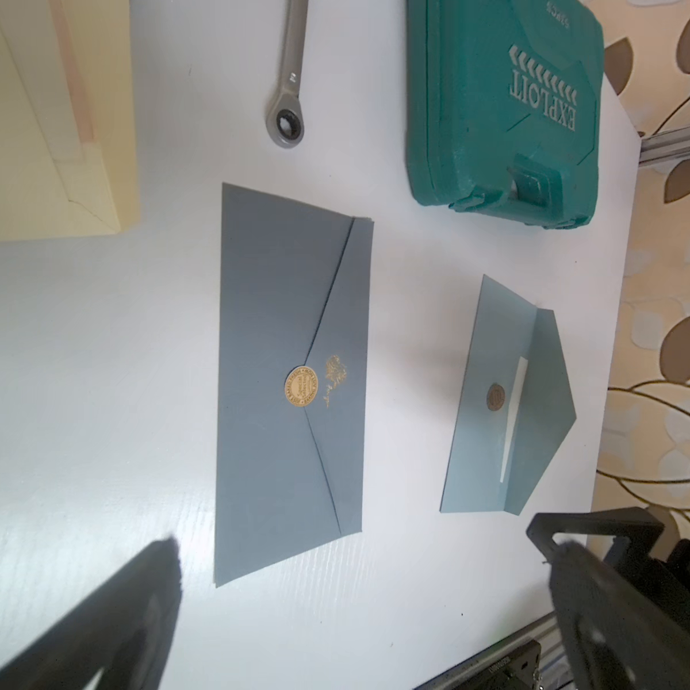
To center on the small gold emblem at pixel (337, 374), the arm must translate left.
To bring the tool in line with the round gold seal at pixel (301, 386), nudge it left.
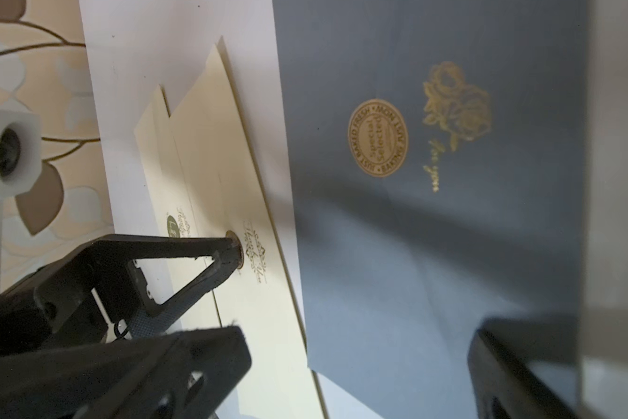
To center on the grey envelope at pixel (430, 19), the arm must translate right.
